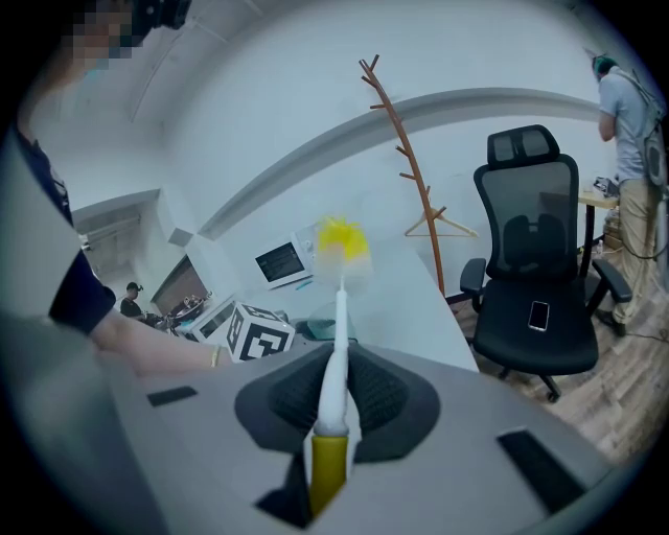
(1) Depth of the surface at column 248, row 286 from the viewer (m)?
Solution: Maybe 1.514 m.
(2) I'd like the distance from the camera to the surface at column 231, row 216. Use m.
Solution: 1.245 m.
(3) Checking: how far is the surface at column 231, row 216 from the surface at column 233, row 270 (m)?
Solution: The distance is about 0.560 m.
